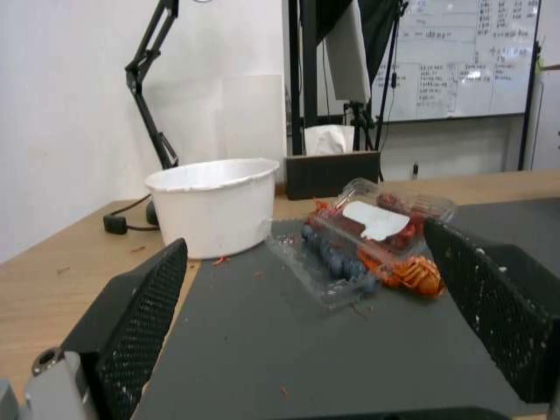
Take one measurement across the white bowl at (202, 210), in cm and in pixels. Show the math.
Actual span ~ 18.1 cm
Endpoints: (158, 217), (273, 201)
Apparent span = sqrt((273 - 158)**2 + (217 - 201)**2) = 116 px
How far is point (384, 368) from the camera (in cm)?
23.7
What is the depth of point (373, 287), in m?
0.335
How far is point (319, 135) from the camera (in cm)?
73.1
